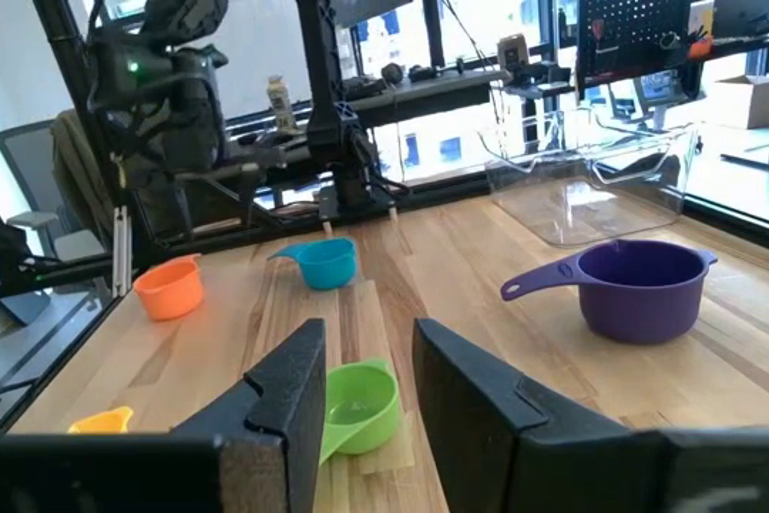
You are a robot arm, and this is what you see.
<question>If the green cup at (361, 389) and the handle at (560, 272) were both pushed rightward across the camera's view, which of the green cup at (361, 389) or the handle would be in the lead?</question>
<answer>the handle</answer>
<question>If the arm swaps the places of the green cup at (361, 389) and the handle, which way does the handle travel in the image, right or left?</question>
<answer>left</answer>
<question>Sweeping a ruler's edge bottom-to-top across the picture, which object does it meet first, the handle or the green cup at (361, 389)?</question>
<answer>the green cup</answer>
